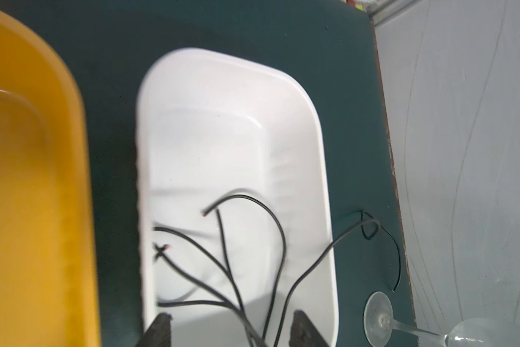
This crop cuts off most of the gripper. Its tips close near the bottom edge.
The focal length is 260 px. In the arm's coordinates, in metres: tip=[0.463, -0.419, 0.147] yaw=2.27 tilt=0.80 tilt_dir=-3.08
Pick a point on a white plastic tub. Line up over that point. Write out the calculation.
White plastic tub: at (230, 133)
Spot straight below the gripper: (141, 274)
Offset right in the picture ~ 0.080 m
Offset up in the picture ~ 0.121 m
Picture right, in the arm's axes = (cos(yaw), sin(yaw)) = (cos(2.27), sin(2.27)) = (-0.644, 0.765)
Picture up, in the arm's axes = (-sin(yaw), cos(yaw)) = (-0.765, -0.644)
Move = offset right * picture right + offset up * picture up = 0.080 * (-0.644, 0.765) + 0.121 * (-0.765, -0.644) = (-0.144, -0.017) m
New position = tip + move = (0.463, -0.419) + (-0.144, -0.017) = (0.319, -0.436) m
Distance to move = sqrt((-0.144)**2 + (-0.017)**2) = 0.145 m
Lined up to begin with (within 0.02 m)? 0.145 >= 0.02, so no
